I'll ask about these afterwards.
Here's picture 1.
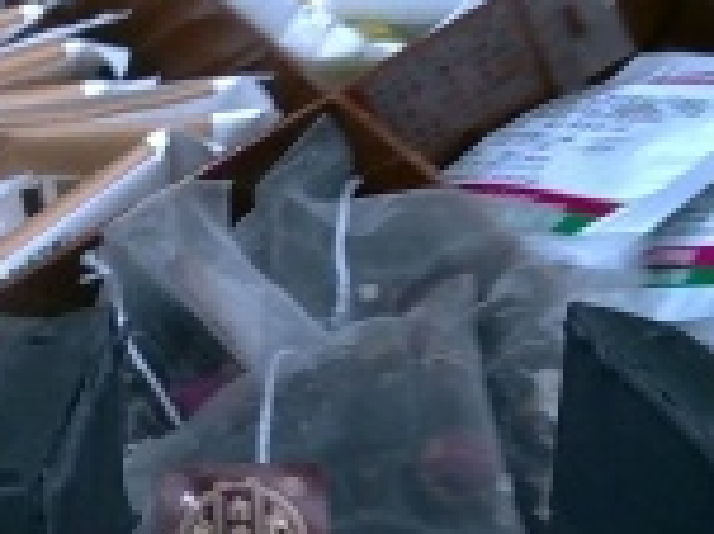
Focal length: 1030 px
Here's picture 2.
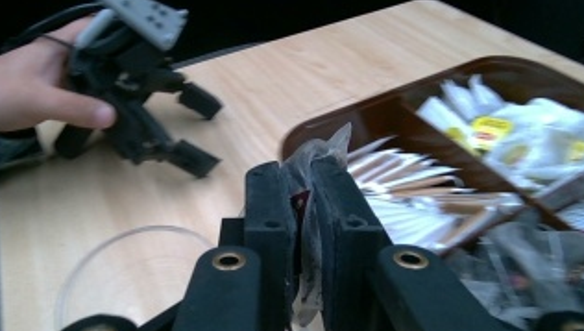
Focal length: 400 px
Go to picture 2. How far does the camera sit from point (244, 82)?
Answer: 0.443 meters
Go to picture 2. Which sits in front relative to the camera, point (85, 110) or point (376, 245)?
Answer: point (376, 245)
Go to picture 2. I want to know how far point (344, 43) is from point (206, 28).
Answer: 0.647 meters
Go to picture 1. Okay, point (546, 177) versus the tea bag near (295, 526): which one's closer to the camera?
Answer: the tea bag near (295, 526)
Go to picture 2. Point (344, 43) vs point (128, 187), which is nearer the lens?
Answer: point (128, 187)
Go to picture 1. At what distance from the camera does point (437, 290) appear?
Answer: 0.146 meters
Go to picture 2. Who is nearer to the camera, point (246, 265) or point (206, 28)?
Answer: point (246, 265)
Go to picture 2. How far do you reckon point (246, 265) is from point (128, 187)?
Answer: 0.288 meters
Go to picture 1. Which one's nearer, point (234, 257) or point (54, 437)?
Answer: point (54, 437)
